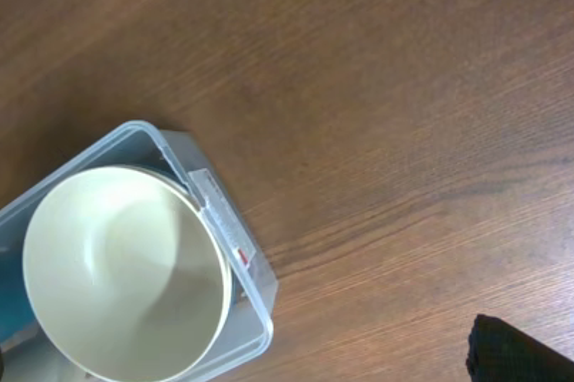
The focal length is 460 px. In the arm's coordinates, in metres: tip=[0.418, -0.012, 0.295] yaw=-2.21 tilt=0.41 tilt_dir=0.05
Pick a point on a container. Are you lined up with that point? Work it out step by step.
Container: at (140, 146)
Spot straight below the gripper: (323, 178)
Error right in the picture ≈ -0.129 m
Error up in the picture ≈ 0.028 m
Picture right, in the arm's axes = (cos(yaw), sin(yaw)) = (cos(-2.21), sin(-2.21)) = (-0.597, -0.803)
Picture up, in the arm's axes = (-sin(yaw), cos(yaw)) = (0.803, -0.597)
Move = error right × picture right + error up × picture up = -0.129 × (-0.597, -0.803) + 0.028 × (0.803, -0.597) = (0.099, 0.087) m
Target = tip + move = (0.418, -0.012) + (0.099, 0.087) = (0.517, 0.075) m
Length of the move = √(0.099² + 0.087²) = 0.132 m
Lined up (within 0.02 m)? 0.132 ≥ 0.02, so no
